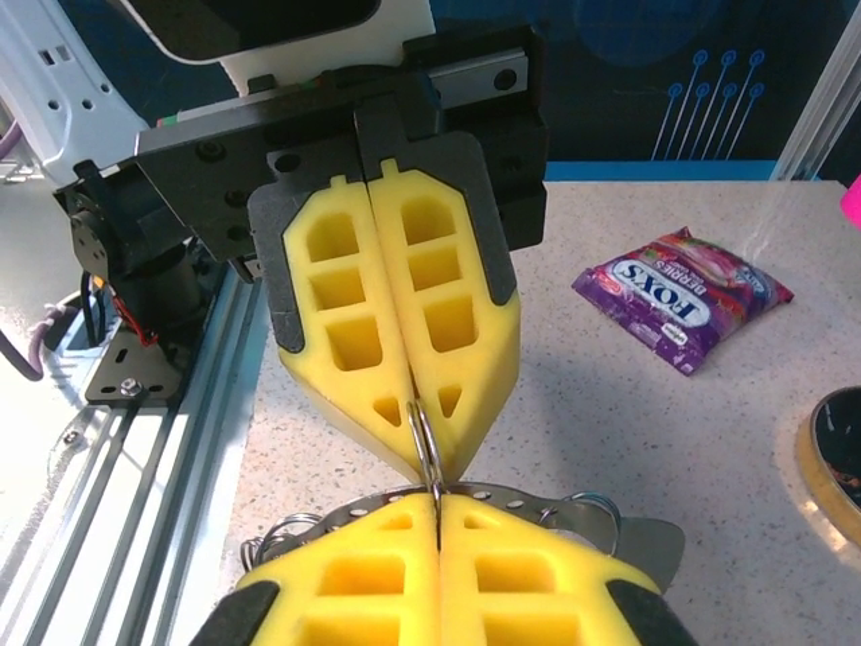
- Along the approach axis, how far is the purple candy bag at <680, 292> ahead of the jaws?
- 0.366 m.
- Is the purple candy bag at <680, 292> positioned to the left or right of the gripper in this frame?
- Right.
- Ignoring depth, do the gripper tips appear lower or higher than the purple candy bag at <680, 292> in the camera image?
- Lower.
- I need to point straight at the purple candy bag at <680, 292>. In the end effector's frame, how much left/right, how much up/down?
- Right: 0.218 m / down: 0.106 m.
